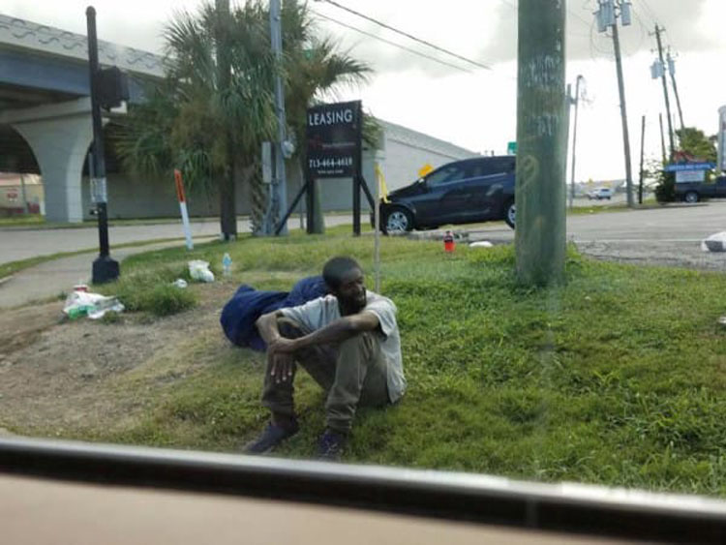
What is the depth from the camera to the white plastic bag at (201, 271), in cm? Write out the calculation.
Edge pixels: (189, 274), (214, 274)
Actual span across the line of sight ≈ 28.6 cm
Apparent span = 214 − 189 = 25 px
Focal length ≈ 700 px
Distance from the camera = focal length × actual span ÷ apparent span = 700 × 28.6 ÷ 25 = 800.8 cm
